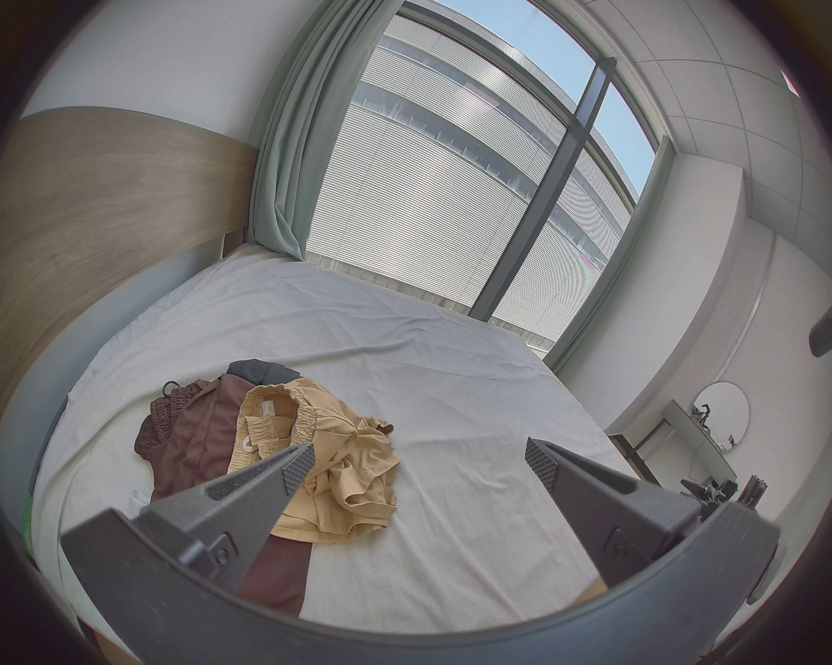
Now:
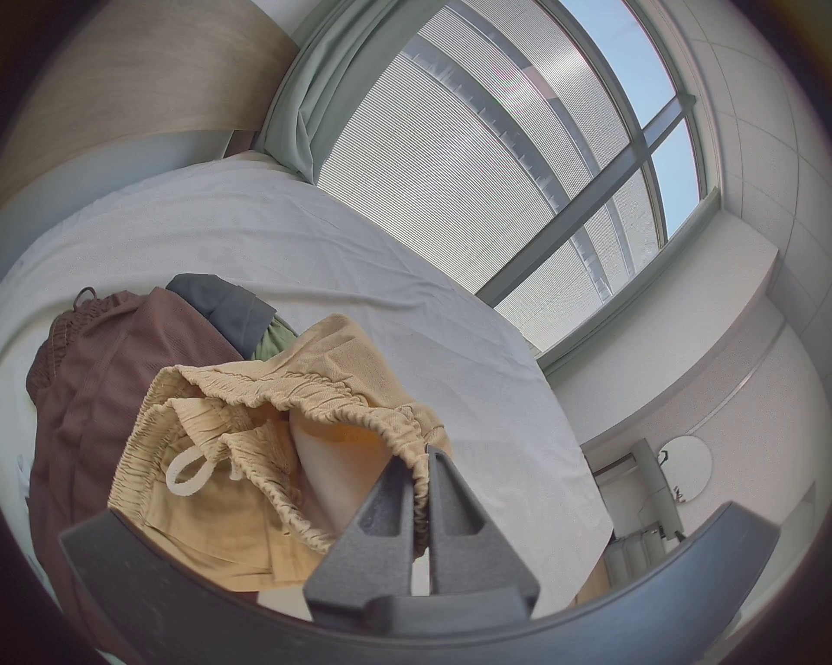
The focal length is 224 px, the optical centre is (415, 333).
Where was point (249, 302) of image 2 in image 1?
[282, 371]
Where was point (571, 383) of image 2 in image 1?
[587, 366]
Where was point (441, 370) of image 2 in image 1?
[433, 389]
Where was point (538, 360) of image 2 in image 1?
[549, 352]
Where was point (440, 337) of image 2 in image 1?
[431, 362]
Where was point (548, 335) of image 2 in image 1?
[549, 330]
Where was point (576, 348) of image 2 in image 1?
[580, 334]
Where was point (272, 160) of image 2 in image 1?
[264, 250]
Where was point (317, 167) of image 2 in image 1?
[302, 245]
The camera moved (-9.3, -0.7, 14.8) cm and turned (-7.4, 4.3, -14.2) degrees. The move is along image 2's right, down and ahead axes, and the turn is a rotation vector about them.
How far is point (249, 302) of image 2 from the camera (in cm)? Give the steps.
Match in image 1: (282, 371)
Lens distortion: too large to triangulate
Estimated depth ≈ 25.3 cm
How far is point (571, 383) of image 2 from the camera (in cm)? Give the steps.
Match in image 1: (587, 366)
Lens distortion: too large to triangulate
Estimated depth ≈ 175.1 cm
